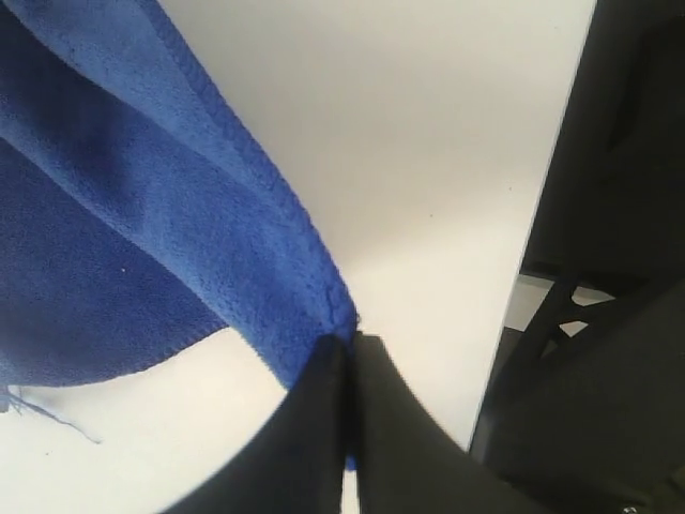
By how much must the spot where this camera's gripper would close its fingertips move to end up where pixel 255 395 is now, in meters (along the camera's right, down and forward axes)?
(-0.045, 0.051, 0.151)

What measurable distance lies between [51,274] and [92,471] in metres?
0.105

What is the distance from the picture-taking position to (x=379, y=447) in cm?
7.4

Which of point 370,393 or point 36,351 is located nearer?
point 370,393

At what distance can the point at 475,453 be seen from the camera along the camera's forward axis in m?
0.302

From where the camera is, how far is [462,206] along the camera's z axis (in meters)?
0.269

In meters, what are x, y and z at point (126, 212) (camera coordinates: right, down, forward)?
(-0.091, -0.009, 0.225)

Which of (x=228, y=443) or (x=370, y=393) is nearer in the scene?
(x=370, y=393)

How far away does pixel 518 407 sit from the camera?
29.4 centimetres

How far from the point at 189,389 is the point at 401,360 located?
0.109 m

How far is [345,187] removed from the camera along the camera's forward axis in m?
0.266

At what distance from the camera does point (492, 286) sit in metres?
0.274

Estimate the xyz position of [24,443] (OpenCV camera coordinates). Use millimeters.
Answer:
(-159, 106, 268)

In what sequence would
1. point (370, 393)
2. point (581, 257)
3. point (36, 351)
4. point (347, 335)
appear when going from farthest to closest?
1. point (581, 257)
2. point (36, 351)
3. point (347, 335)
4. point (370, 393)

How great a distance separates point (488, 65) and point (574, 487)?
9.36 inches

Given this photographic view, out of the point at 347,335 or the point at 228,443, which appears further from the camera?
the point at 228,443

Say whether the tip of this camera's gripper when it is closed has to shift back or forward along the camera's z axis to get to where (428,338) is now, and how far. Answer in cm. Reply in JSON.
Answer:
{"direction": "forward", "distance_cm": 15.4}

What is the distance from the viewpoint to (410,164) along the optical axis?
0.266 metres

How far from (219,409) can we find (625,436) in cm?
22.9

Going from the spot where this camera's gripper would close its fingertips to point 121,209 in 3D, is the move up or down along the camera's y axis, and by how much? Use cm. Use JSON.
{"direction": "up", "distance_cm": 4.2}

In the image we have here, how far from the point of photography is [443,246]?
0.270 m

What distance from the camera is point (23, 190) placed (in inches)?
9.35

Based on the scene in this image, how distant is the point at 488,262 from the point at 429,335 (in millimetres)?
48

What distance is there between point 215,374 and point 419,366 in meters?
0.105

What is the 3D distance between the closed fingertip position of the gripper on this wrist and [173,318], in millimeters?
163

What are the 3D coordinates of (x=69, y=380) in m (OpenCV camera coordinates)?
(-0.130, 0.070, 0.255)

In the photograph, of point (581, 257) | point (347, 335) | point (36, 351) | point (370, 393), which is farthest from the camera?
point (581, 257)
